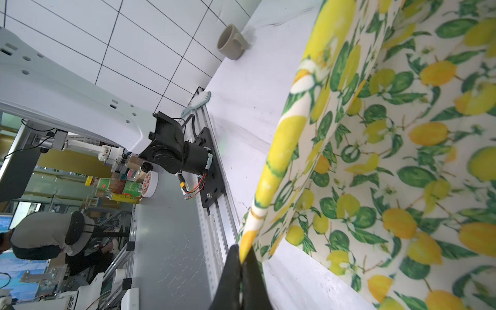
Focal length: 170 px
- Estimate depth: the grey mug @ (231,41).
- Around 41.4 cm.
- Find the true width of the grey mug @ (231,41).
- That'd be about 7.7 cm.
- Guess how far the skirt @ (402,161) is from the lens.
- Somewhere near 16.3 cm.
